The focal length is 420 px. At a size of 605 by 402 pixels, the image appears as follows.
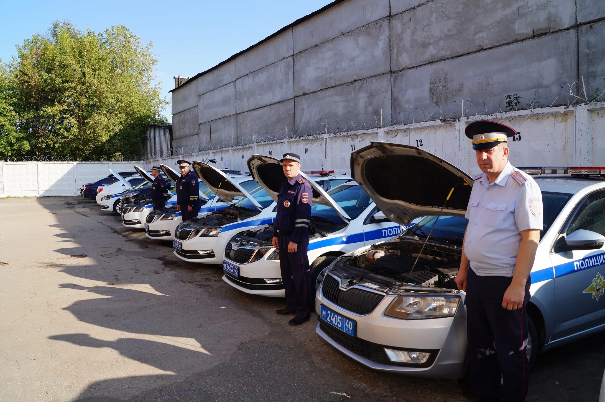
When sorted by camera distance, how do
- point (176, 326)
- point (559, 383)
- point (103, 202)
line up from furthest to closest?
point (103, 202) → point (176, 326) → point (559, 383)

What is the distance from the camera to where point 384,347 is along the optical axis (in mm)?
3039

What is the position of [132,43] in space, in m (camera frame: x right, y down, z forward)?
(-13.94, -13.01, 34.34)

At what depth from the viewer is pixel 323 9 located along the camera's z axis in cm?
1442

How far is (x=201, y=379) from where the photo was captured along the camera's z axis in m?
3.42

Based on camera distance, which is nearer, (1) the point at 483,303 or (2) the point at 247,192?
(1) the point at 483,303

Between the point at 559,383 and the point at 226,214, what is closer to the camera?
the point at 559,383

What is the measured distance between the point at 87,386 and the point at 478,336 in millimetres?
2994

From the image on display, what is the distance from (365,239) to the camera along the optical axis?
5.31 meters

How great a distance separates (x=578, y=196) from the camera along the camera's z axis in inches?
141

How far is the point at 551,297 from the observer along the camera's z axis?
3217mm

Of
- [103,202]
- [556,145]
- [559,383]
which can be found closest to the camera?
[559,383]

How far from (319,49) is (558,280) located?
13.1 meters

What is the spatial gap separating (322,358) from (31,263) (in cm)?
667

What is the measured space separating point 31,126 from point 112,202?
18.1m

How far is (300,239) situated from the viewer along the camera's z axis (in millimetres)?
4656

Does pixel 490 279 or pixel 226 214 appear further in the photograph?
pixel 226 214

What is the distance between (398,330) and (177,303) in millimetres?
3353

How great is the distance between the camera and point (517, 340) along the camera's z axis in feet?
8.58

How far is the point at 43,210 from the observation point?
1816 cm

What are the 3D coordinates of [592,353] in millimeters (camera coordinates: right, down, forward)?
(2643, 1390, 3803)

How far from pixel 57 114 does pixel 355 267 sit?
29886 millimetres

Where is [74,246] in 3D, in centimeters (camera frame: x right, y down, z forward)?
(-524, 104, 959)
